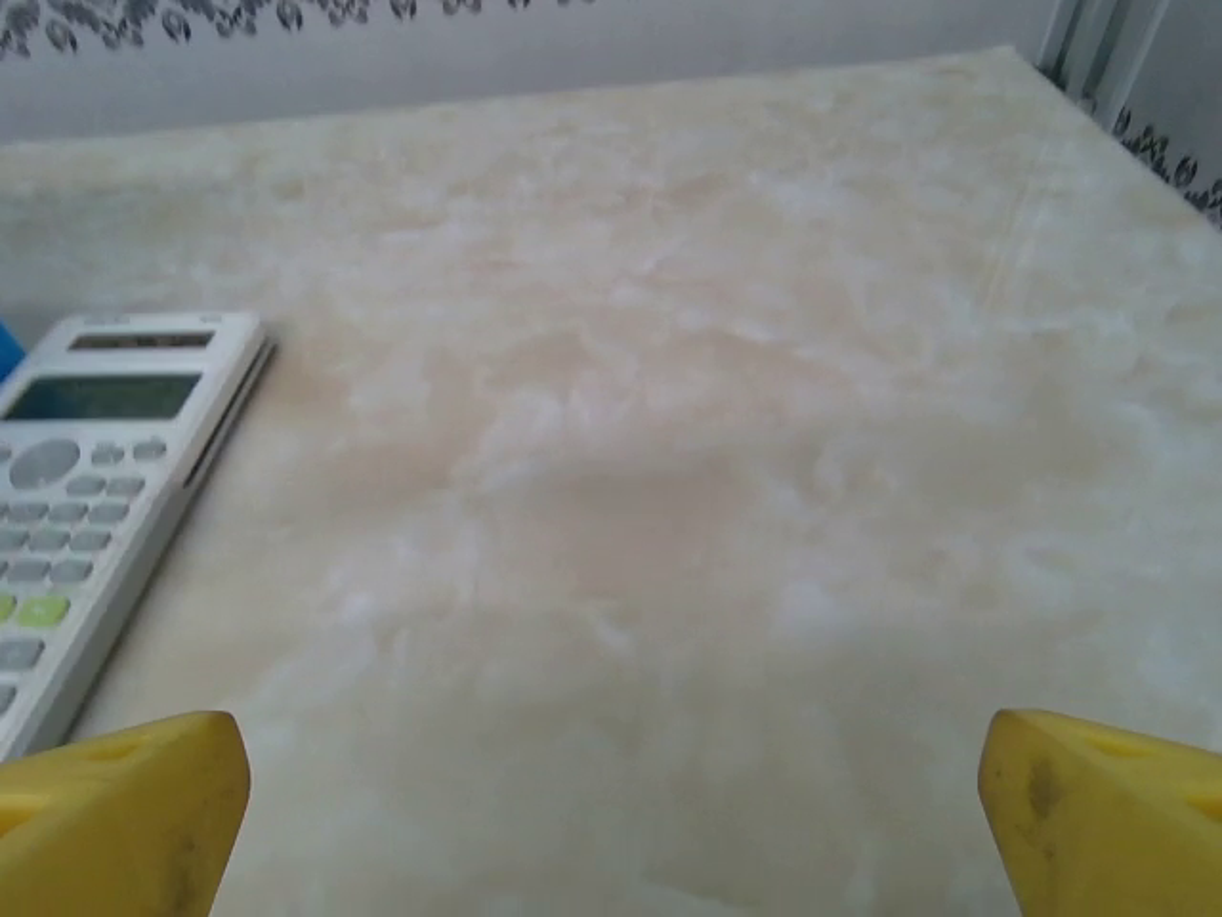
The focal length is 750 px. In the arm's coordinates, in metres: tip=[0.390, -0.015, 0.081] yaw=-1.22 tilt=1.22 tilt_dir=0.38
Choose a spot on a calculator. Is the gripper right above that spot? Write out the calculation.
Calculator: pixel (121, 409)
Spot straight below the gripper: (643, 902)
Error right in the picture ≈ -0.154 m
Error up in the picture ≈ 0.133 m
Picture right, in the arm's axes = (cos(yaw), sin(yaw)) = (cos(-1.22), sin(-1.22)) = (0.344, -0.939)
Picture up, in the arm's axes = (-sin(yaw), cos(yaw)) = (0.939, 0.344)
Move = error right × picture right + error up × picture up = -0.154 × (0.344, -0.939) + 0.133 × (0.939, 0.344) = (0.072, 0.190) m
New position = tip + move = (0.390, -0.015) + (0.072, 0.190) = (0.462, 0.175) m
Distance to move = √(0.072² + 0.190²) = 0.203 m
Lined up (within 0.02 m)? 0.203 ≥ 0.02, so no
